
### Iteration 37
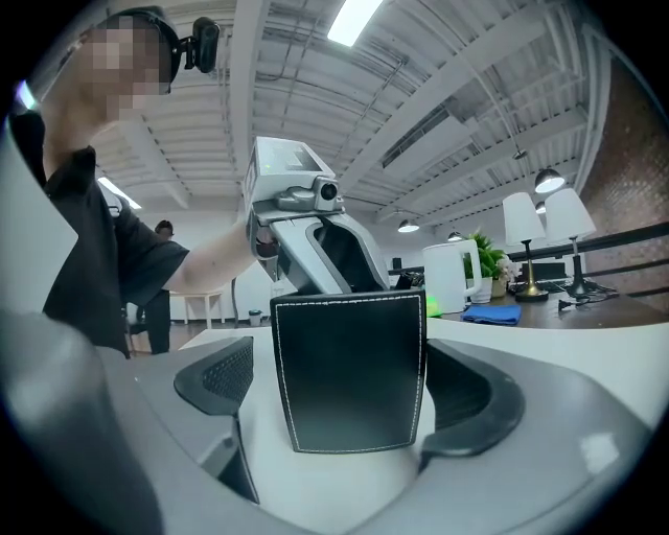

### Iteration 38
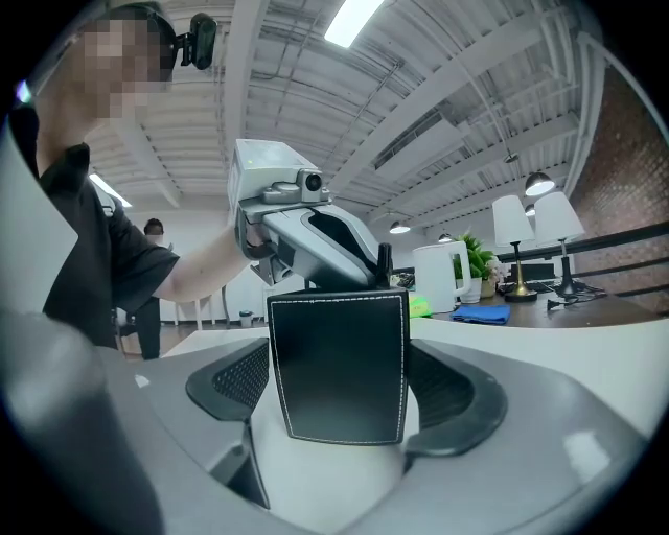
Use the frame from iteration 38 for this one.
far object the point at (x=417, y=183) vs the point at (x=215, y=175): The point at (x=417, y=183)
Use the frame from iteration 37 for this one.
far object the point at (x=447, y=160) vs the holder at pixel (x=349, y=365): The point at (x=447, y=160)
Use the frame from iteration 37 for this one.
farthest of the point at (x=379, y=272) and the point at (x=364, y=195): The point at (x=364, y=195)
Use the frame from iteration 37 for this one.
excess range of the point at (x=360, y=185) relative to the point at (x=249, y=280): 1.5 ft
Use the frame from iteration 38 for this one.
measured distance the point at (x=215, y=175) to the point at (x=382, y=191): 12.6 ft
